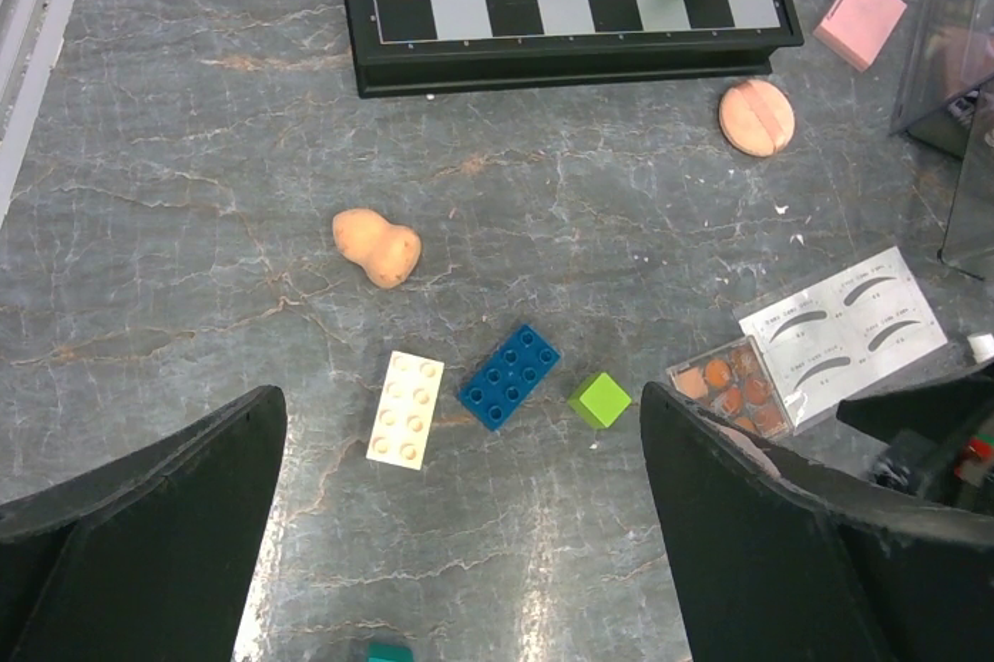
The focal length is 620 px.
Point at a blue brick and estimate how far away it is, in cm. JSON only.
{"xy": [506, 377], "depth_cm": 37.9}
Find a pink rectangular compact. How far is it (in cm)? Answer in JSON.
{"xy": [855, 29], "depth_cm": 48.1}
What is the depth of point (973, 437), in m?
0.218
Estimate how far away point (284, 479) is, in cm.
35.4
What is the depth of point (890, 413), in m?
0.329
